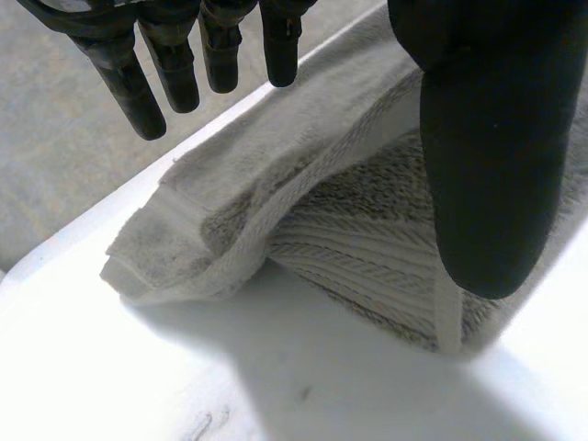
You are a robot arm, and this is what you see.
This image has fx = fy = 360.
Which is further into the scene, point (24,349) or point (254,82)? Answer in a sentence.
Point (254,82), it's more distant.
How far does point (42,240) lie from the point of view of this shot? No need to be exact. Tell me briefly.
61 centimeters from the camera.
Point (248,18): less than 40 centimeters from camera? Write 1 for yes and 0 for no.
0
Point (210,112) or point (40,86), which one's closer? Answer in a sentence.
That's point (40,86).
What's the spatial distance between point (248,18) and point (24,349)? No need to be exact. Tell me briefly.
About 60 centimeters.
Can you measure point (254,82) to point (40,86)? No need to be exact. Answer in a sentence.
They're about 35 centimeters apart.
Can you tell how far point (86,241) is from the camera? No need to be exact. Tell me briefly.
Looks like 49 centimeters.
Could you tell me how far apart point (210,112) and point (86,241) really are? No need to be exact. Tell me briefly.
Just about 32 centimeters.
